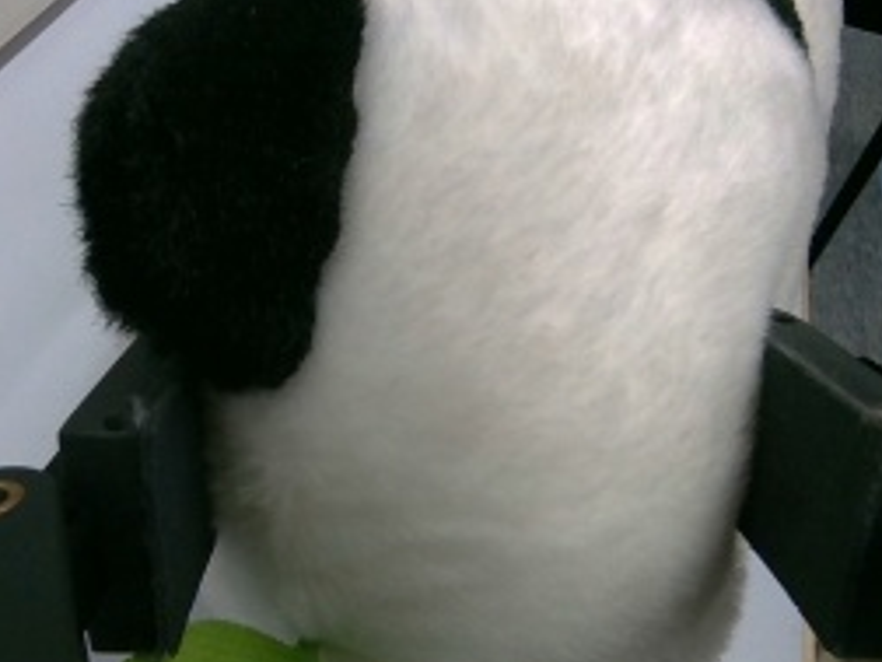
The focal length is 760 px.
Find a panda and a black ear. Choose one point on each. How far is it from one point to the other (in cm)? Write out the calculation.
Panda: at (449, 159), depth ≈ 6.3 cm
Black ear: at (218, 110), depth ≈ 6.0 cm
Difference in the image plane ≈ 1.9 cm
Depth difference = 6.3 - 6.0 = 0.3 cm
Distance = sqrt(difference in the image plane^2 + depth difference^2) = sqrt(1.9^2 + 0.3^2) = 1.9 cm
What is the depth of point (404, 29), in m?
0.064
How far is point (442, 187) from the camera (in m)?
0.063
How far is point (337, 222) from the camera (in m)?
0.063
